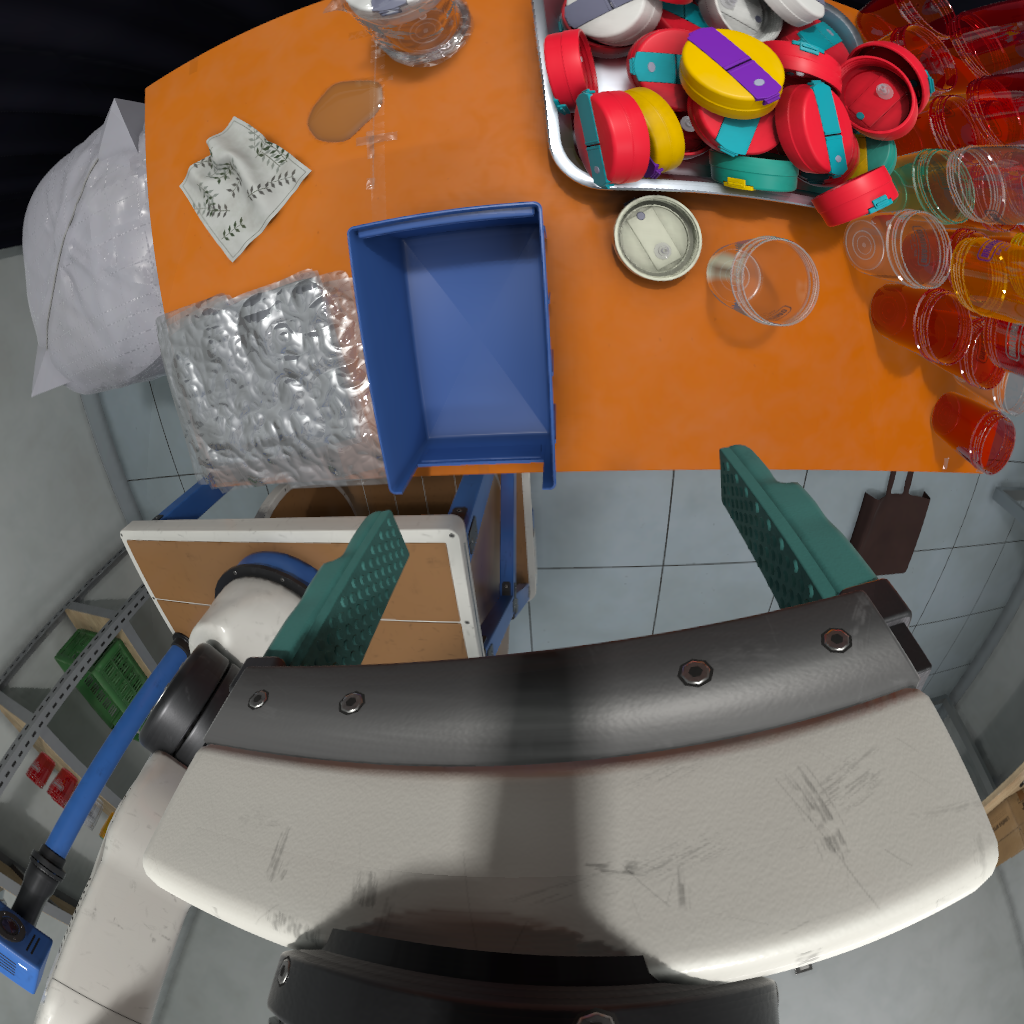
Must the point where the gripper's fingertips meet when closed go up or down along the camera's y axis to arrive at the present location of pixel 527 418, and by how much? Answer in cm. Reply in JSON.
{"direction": "up", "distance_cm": 9.8}

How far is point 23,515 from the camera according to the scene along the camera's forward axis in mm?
956

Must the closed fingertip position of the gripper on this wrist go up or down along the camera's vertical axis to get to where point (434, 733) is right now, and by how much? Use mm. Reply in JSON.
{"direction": "down", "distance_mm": 32}

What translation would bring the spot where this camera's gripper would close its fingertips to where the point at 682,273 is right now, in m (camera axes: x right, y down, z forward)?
(0.145, -0.220, 0.223)

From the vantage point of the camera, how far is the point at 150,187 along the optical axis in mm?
360

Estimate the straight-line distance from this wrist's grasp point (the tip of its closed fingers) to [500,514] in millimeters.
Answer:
811

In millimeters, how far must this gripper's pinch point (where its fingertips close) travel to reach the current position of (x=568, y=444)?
366

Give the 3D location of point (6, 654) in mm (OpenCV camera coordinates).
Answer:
(-1671, 471, 822)

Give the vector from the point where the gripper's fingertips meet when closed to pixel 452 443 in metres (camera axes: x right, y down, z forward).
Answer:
(-0.078, -0.072, 0.345)

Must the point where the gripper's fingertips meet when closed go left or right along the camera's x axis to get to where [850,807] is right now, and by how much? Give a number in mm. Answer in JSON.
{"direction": "right", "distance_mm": 20}

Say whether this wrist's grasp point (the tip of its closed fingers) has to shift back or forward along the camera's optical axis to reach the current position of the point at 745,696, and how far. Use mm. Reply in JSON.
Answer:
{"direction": "back", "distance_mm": 103}

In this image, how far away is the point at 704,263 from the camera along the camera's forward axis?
393 mm

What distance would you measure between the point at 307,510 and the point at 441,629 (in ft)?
1.934

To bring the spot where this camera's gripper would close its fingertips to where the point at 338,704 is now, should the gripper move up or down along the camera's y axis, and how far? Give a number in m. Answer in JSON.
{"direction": "down", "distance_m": 0.033}

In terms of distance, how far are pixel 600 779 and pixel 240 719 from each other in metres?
0.061

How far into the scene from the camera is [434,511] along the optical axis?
48.72 inches

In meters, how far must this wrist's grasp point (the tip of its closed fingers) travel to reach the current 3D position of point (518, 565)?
1.162

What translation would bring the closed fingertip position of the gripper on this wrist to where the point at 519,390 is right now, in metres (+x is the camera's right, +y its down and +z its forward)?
(-0.006, -0.125, 0.325)

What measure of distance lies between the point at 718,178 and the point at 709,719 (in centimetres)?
44.0

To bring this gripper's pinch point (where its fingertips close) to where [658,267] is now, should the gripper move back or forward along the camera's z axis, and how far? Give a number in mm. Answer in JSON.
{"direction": "forward", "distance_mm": 239}
